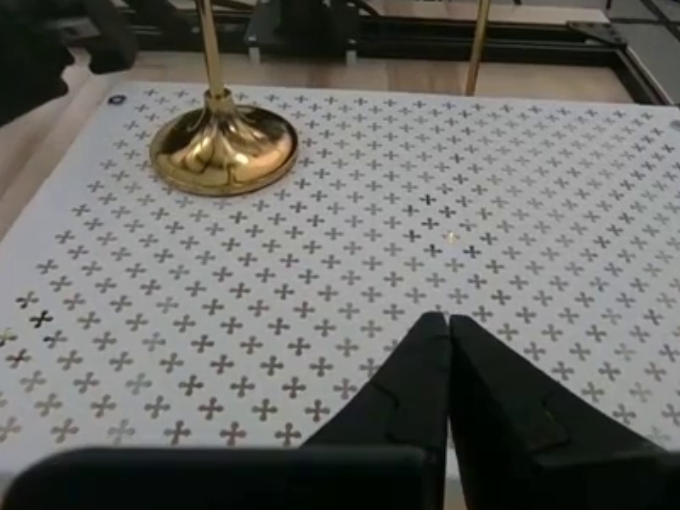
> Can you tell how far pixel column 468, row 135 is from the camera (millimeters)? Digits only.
277
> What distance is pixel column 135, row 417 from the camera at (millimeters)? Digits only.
171
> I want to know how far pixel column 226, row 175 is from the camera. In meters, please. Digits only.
0.243
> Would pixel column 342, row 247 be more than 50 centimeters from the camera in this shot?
no
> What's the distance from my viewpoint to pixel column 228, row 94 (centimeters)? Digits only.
24.5
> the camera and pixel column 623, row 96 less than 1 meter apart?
yes
